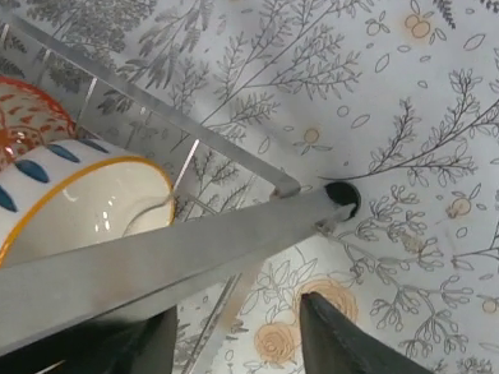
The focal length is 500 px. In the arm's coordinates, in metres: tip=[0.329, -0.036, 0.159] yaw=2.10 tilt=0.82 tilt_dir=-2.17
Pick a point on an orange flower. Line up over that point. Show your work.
Orange flower: at (277, 341)
Spot straight below the gripper: (353, 229)
Offset right in the picture ≈ -0.046 m
Offset up in the picture ≈ -0.074 m
Picture right, in the arm's axes = (cos(yaw), sin(yaw)) = (cos(2.10), sin(2.10)) = (-0.505, 0.863)
Picture up, in the arm's axes = (-sin(yaw), cos(yaw)) = (-0.863, -0.505)
Move = offset right × picture right + offset up × picture up = -0.046 × (-0.505, 0.863) + (-0.074) × (-0.863, -0.505) = (0.087, -0.002) m
Target = tip + move = (0.329, -0.036) + (0.087, -0.002) = (0.416, -0.038) m
Length of the move = √(0.087² + (-0.002)²) = 0.087 m
Lined up before moving (within 0.02 m)? 0.087 ≥ 0.02, so no
